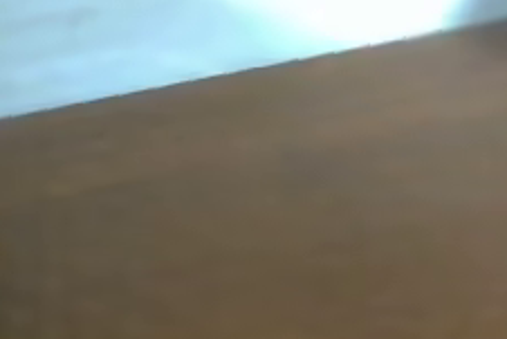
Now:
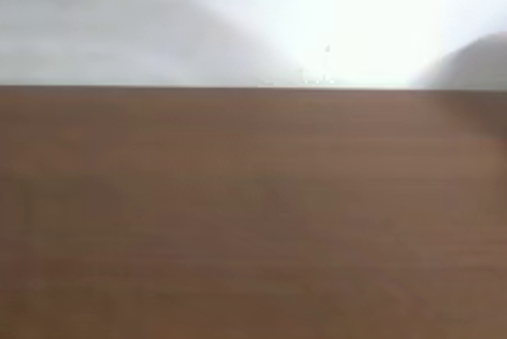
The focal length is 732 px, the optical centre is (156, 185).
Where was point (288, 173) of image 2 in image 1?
[323, 143]
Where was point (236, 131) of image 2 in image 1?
[265, 110]
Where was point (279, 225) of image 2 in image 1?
[321, 196]
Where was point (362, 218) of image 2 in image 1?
[405, 173]
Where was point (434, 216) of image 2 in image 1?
[479, 157]
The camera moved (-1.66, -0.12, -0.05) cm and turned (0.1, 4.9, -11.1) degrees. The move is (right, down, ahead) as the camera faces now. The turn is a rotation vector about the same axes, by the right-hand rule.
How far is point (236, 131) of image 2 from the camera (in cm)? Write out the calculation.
In image 1: (265, 110)
Lens distortion: small
Without the rotation = (265, 110) rotated by (-0.1, -4.9, 11.1) degrees = (214, 128)
Shift in x = 214 - 236 = -22 px
Pixels from centre = 214 - 156 = 58 px
Depth = (focal length * move right - pixels from centre * move ahead) / shift = (732 * (-1.66) - 58 * (-0.05)) / (-22) = (-1215.12 - (-2.9)) / (-22) = -1212.22 / (-22) = 55.1 cm
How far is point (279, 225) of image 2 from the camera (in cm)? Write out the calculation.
In image 1: (321, 196)
Lens distortion: small
Without the rotation = (321, 196) rotated by (-0.1, -4.9, 11.1) degrees = (251, 222)
Shift in x = 251 - 279 = -28 px
Pixels from centre = 251 - 156 = 95 px
Depth = (focal length * move right - pixels from centre * move ahead) / shift = (732 * (-1.66) - 95 * (-0.05)) / (-28) = (-1215.12 - (-4.75)) / (-28) = -1210.37 / (-28) = 43.2 cm
